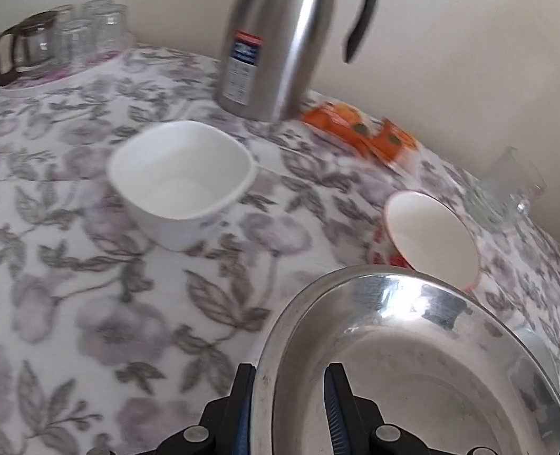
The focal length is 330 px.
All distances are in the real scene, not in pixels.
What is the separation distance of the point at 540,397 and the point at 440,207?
209 millimetres

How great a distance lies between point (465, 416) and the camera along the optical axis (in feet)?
0.486

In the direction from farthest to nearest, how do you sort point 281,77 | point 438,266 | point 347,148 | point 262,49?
1. point 347,148
2. point 281,77
3. point 262,49
4. point 438,266

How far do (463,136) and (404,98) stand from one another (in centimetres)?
12.5

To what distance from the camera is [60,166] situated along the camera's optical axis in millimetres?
285

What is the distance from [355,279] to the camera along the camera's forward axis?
0.152m

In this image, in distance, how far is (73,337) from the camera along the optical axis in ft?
0.649

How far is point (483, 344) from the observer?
0.177 metres

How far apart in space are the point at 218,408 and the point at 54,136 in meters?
0.395

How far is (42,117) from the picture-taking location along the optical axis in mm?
339

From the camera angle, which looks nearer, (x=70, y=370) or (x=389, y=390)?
(x=389, y=390)

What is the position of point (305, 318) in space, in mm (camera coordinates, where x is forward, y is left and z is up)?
(127, -10, -37)

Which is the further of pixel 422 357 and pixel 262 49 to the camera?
pixel 262 49

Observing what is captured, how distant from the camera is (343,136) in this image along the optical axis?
0.399 meters

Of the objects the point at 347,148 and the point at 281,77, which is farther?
the point at 347,148

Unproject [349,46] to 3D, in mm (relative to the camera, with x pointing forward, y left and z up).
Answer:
(324, -76, 212)

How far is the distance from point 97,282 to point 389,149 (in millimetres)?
360

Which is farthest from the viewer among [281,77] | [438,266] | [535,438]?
[281,77]

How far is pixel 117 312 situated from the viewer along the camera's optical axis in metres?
0.219

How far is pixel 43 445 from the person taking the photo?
141 millimetres

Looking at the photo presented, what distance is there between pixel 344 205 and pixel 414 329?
193mm

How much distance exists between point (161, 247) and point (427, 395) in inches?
9.13

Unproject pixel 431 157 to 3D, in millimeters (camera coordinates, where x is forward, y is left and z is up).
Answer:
(485, -244, 124)
